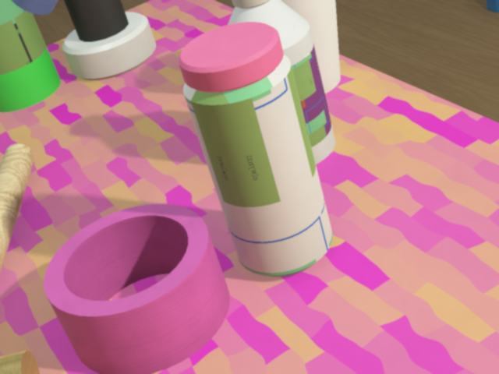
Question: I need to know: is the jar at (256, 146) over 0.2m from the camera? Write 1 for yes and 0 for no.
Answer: 1

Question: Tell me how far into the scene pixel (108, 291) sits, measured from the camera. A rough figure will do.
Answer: 0.52m

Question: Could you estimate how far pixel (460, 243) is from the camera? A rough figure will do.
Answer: 0.49m

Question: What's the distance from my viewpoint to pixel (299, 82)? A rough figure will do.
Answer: 0.56m

